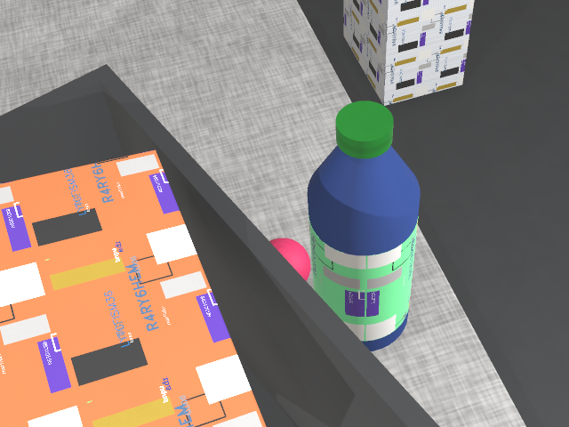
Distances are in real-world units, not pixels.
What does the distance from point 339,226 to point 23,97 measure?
0.41 m

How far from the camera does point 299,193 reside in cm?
63.3

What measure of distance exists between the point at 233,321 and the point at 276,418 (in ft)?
0.23

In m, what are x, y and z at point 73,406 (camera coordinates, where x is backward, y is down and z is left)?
(-0.323, 0.078, 0.085)

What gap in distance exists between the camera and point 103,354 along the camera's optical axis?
337mm

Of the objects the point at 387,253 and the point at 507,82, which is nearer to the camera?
the point at 387,253

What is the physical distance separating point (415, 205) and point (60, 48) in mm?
455

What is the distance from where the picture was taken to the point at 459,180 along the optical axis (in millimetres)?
1701

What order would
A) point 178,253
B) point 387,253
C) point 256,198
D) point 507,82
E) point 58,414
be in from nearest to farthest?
point 58,414 → point 178,253 → point 387,253 → point 256,198 → point 507,82

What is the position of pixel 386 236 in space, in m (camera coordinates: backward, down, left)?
(-0.444, 0.013, -0.056)

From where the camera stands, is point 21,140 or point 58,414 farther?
point 21,140

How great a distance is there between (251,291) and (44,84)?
1.316 feet

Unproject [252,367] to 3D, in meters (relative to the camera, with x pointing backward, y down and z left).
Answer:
(-0.526, 0.101, 0.021)

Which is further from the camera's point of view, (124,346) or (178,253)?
(178,253)

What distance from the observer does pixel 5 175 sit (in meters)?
0.48

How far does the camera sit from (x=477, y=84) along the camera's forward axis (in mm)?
1881

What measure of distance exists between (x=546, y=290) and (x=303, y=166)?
1006 millimetres

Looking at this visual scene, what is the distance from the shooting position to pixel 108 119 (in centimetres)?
49.9

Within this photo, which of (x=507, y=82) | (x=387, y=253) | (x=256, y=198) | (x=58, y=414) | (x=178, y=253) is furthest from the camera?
(x=507, y=82)

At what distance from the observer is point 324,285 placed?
49.8cm

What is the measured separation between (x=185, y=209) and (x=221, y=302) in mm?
75

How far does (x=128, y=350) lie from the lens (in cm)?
33.9

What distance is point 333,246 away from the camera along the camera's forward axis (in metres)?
0.46
